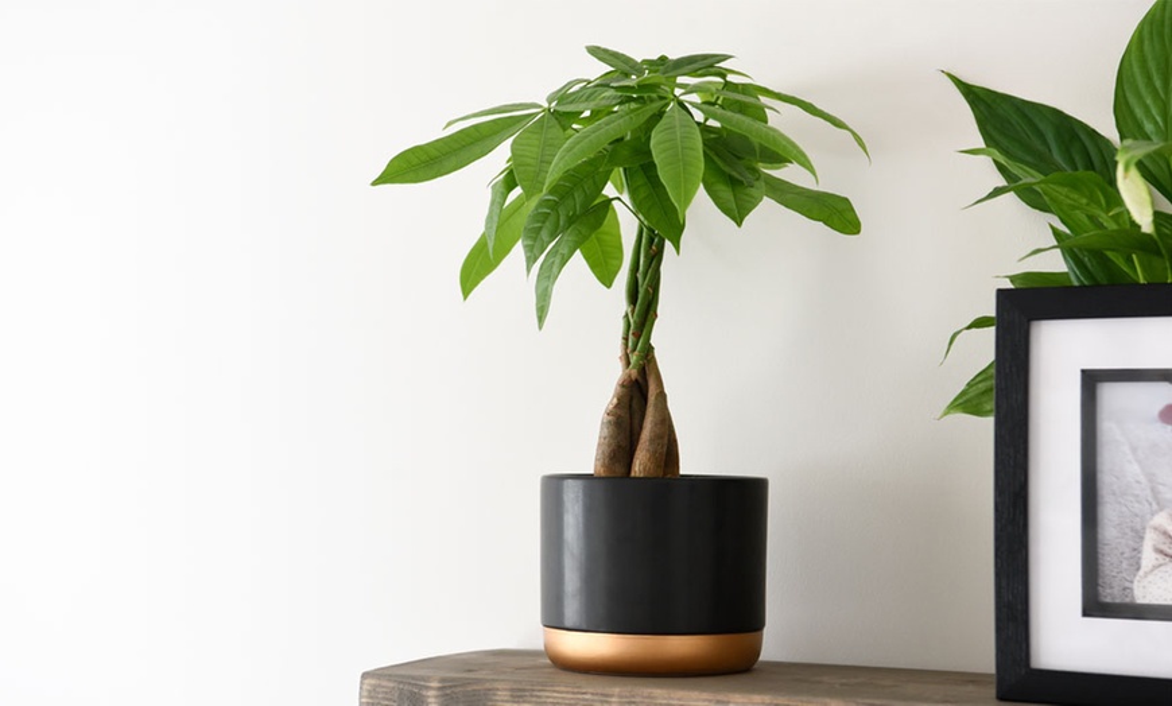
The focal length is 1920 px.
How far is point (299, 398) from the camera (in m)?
1.565
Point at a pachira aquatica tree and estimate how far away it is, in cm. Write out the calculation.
Location: (636, 175)
Endpoints: (596, 474), (697, 54)
Size in pixels = √((697 - 596)² + (474 - 54)²) = 432 px
Actual size ≈ 29.0 cm
Depth = focal length · actual size / size in pixels = 1920 · 29.0 / 432 = 128.9 cm
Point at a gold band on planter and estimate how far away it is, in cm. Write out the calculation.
Location: (651, 652)
Endpoints: (546, 650), (759, 655)
Size in pixels = √((759 - 546)² + (655 - 650)²) = 213 px
Actual size ≈ 13.9 cm
Depth = focal length · actual size / size in pixels = 1920 · 13.9 / 213 = 125.3 cm
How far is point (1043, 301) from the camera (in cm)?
116.1
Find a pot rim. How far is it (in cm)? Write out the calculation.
Location: (633, 478)
Endpoints: (542, 476), (768, 478)
Size in pixels = √((768 - 542)² + (478 - 476)²) = 226 px
Actual size ≈ 15.2 cm
Depth = focal length · actual size / size in pixels = 1920 · 15.2 / 226 = 129.1 cm
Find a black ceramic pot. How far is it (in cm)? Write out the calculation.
Location: (652, 573)
Endpoints: (542, 570), (763, 575)
Size in pixels = √((763 - 542)² + (575 - 570)²) = 221 px
Actual size ≈ 14.5 cm
Depth = focal length · actual size / size in pixels = 1920 · 14.5 / 221 = 126.0 cm
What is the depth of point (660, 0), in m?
1.463
